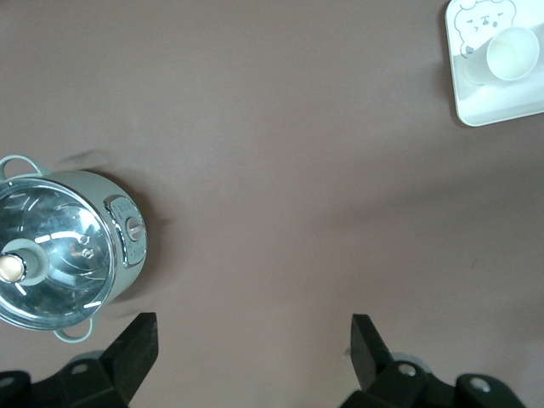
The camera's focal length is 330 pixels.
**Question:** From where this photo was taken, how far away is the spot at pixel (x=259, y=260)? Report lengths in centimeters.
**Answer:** Its depth is about 63.3 cm.

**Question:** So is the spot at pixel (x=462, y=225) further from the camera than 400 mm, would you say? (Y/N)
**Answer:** Y

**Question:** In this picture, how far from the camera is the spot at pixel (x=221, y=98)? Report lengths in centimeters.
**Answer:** Around 58.8 cm.

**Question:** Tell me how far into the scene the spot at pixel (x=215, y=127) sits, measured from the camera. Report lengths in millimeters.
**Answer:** Somewhere near 596 mm.

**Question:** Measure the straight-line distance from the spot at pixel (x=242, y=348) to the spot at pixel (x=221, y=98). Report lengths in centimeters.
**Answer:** Around 48.8 cm, point to point.

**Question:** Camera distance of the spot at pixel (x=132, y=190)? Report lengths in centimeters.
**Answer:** 61.7 cm, roughly.

